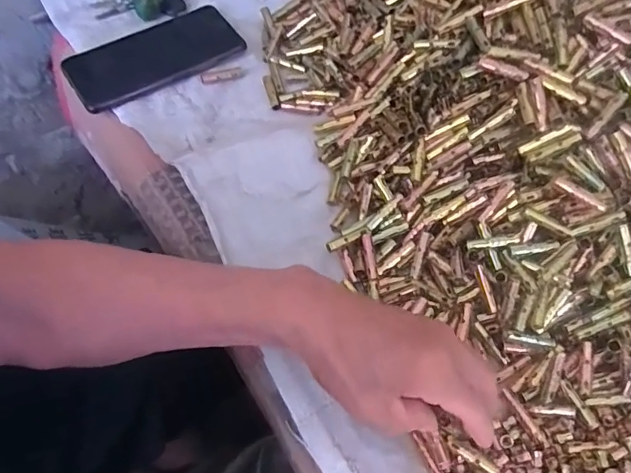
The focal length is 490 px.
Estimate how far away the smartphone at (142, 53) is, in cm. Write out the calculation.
Edge pixels: (72, 88), (234, 28)
Real size parallel to the image plane ~ 17.4 cm
Size in pixels = sqrt((234 - 72)**2 + (88 - 28)**2) = 173 px
Depth = focal length * real size / size in pixels = 490 * 17.4 / 173 = 49.3 cm
